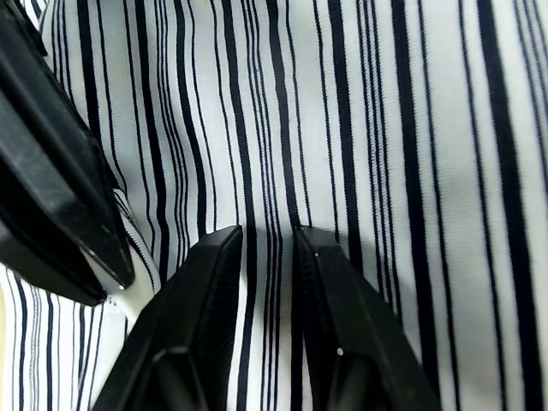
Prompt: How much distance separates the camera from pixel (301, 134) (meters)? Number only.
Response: 0.097

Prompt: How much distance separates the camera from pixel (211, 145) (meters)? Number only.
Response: 0.112

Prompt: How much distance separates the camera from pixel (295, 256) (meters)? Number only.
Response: 0.101

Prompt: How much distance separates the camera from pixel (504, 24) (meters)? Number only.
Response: 0.069

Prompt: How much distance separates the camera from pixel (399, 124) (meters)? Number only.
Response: 0.082

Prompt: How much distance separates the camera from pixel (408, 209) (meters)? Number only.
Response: 0.083

